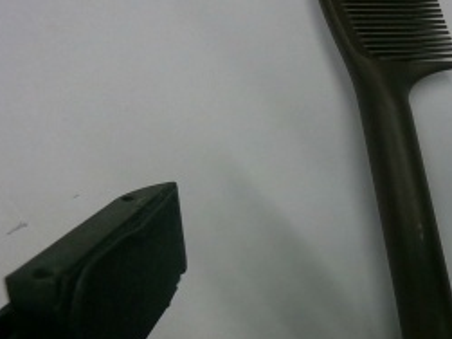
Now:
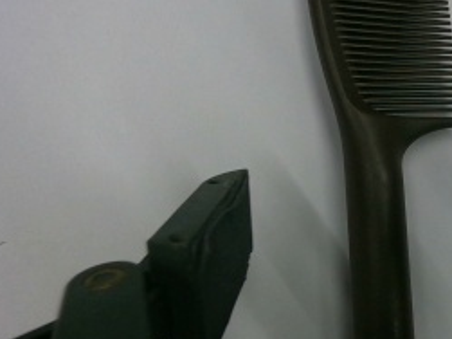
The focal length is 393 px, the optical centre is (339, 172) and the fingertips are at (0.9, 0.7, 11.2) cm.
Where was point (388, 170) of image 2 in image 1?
[397, 107]
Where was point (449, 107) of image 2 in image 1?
[442, 52]
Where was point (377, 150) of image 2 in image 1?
[384, 88]
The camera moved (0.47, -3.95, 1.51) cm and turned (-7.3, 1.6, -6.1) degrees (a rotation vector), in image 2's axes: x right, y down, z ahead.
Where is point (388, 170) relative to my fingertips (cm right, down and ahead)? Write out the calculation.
In image 1: (397, 107)
Lens distortion: small
With the camera's turn undone = (397, 107) rotated by (7.3, -1.6, 6.1) degrees = (397, 61)
Disparity in y = 61 - 170 = -109 px
Pixels from centre = 61 - 172 = -111 px
Depth = (focal length × move down - pixels from centre × move ahead) / disparity = (393 × (-3.95) - (-111) × 1.51) / (-109) = (-1552.35 - (-167.61)) / (-109) = -1384.74 / (-109) = 12.7 cm
Right of the camera = (x - centre x) × depth / focal length = (388 - 339) × 12.7 / 393 = 1.6 cm
Down from the camera = (y - centre y) × depth / focal length = (170 - 172) × 12.7 / 393 = -0.1 cm
Offset = (right, down, depth) - fingertips = (1.6, -0.1, 12.7) - (0.9, 0.7, 11.2) = (0.7, -0.8, 1.5) cm
Would closing now pinch that exact spot? no
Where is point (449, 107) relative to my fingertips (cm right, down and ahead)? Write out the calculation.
In image 1: (442, 52)
Lens distortion: small
With the camera's turn undone = (442, 52) rotated by (7.3, -1.6, 6.1) degrees = (450, 8)
Disparity in y = 8 - 107 = -99 px
Pixels from centre = 8 - 172 = -164 px
Depth = (focal length × move down - pixels from centre × move ahead) / disparity = (393 × (-3.95) - (-164) × 1.51) / (-99) = (-1552.35 - (-247.64)) / (-99) = -1304.71 / (-99) = 13.2 cm
Right of the camera = (x - centre x) × depth / focal length = (449 - 339) × 13.2 / 393 = 3.7 cm
Down from the camera = (y - centre y) × depth / focal length = (107 - 172) × 13.2 / 393 = -2.2 cm
Offset = (right, down, depth) - fingertips = (3.7, -2.2, 13.2) - (0.9, 0.7, 11.2) = (2.8, -2.9, 2.0) cm
Would closing now pinch that exact spot? no
